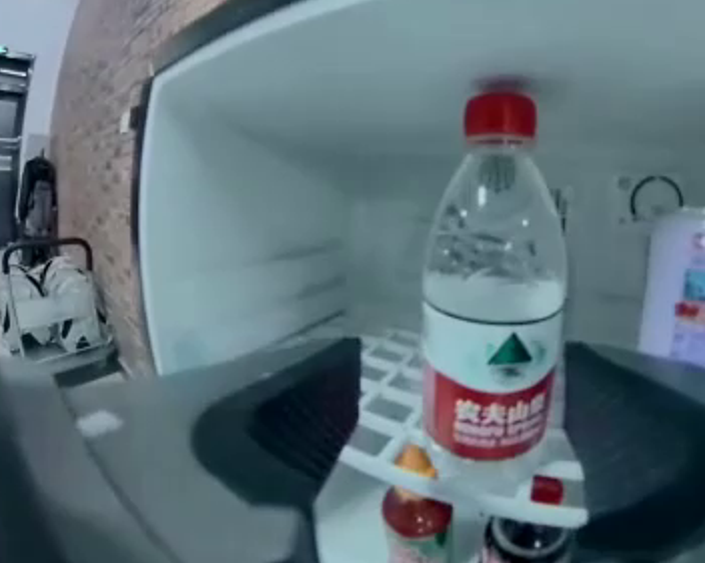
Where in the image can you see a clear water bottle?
(495, 299)

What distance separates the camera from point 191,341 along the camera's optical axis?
8.59 inches

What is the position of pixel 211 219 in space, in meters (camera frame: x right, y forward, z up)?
(-0.098, 0.210, 0.038)

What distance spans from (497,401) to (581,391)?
3.9 centimetres

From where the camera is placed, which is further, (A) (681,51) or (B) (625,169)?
(B) (625,169)

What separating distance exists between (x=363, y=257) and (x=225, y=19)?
0.256 meters

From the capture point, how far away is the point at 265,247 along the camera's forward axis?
0.252 meters

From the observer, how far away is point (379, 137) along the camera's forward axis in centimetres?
22.1

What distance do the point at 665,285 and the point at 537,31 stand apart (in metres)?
0.101

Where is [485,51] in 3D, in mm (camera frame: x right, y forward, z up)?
(42, 77, 79)

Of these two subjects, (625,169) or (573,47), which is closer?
(573,47)

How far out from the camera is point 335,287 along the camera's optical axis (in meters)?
0.328

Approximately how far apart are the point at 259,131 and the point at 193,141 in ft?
0.164

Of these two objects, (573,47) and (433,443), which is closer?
(573,47)

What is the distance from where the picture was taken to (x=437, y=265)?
4.56 inches

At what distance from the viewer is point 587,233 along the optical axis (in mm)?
194

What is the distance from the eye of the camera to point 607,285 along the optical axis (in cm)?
19.3

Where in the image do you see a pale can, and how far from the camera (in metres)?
(703, 287), 0.057 metres

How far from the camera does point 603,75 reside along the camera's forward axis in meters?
0.069
